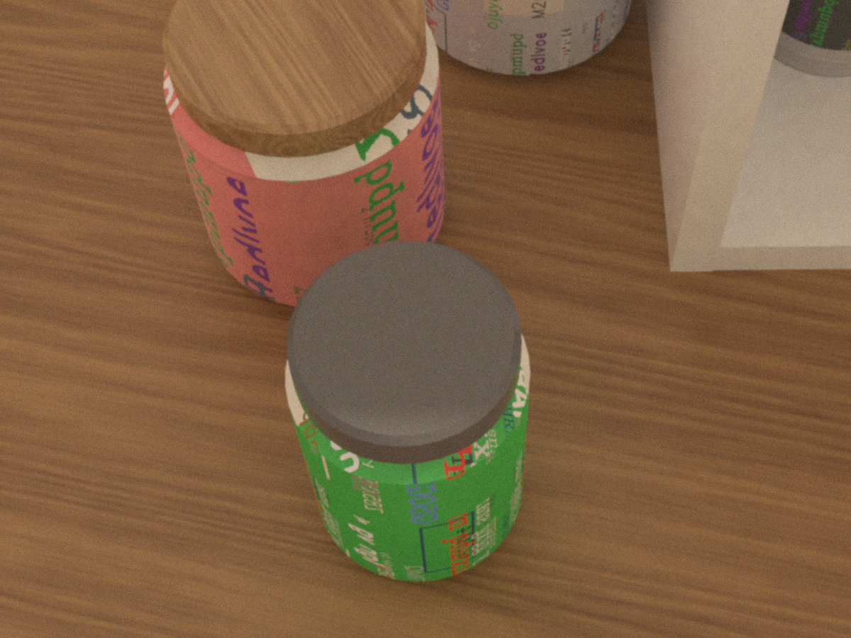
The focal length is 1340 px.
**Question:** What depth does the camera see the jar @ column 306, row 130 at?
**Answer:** Approximately 38.4 centimeters.

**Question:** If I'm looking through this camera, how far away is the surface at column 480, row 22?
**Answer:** The depth is 49.1 centimeters.

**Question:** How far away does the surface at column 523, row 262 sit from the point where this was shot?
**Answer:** Roughly 47.7 centimeters from the viewpoint.

